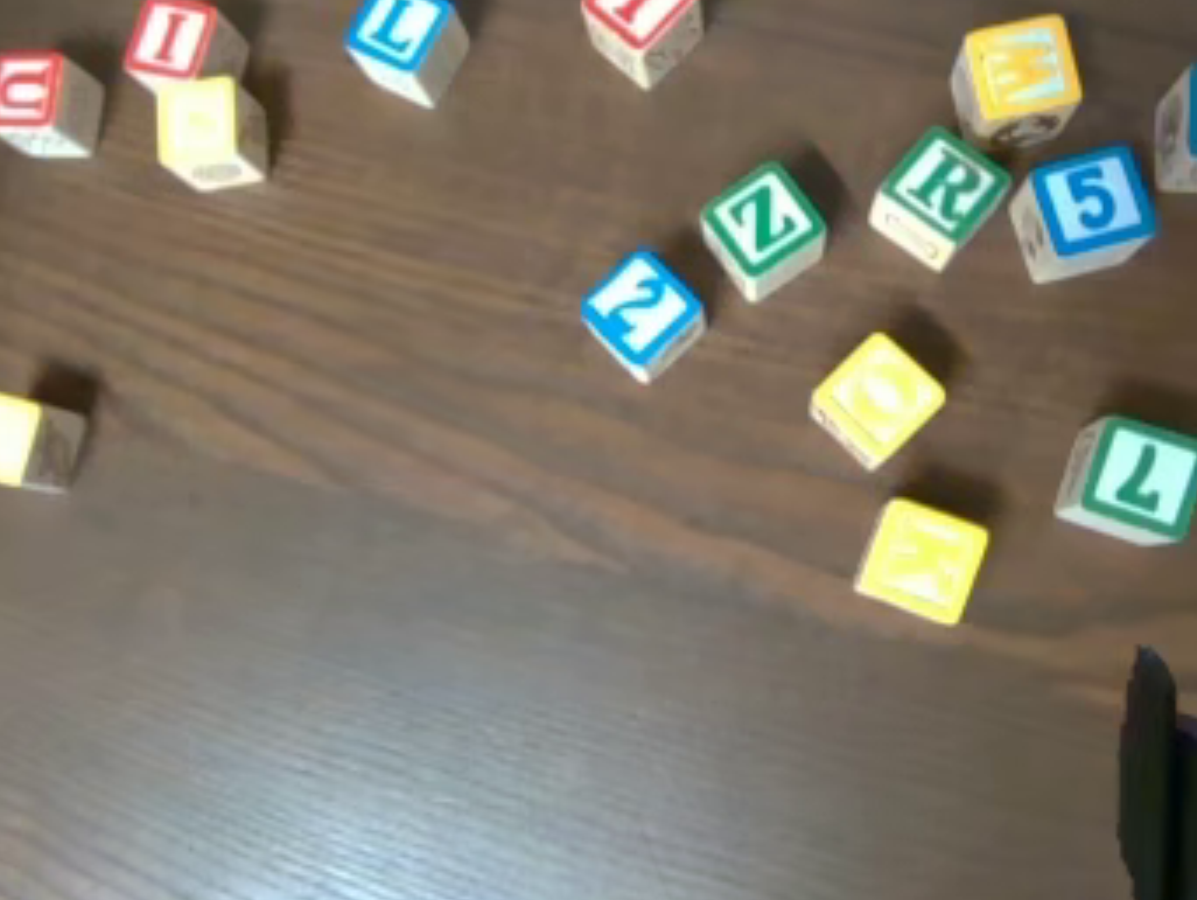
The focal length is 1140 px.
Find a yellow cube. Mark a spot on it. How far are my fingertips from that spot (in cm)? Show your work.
Where the fingertips would meet: at (511, 846), depth ≈ 9.5 cm
Yellow cube: at (925, 551), depth ≈ 34.0 cm
Ahead = object depth − fingertip depth = 34.0 − 9.5 = 24.5 cm
Right of the fingertips ≈ 12.4 cm
Down from the fingertips ≈ 0.2 cm
Distance = √(ahead² + right² + down²) = √(24.5² + 12.4² + 0.2²) = 27.5 cm
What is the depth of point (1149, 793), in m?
0.09
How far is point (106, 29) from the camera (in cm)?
46.3
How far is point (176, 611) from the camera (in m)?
0.42
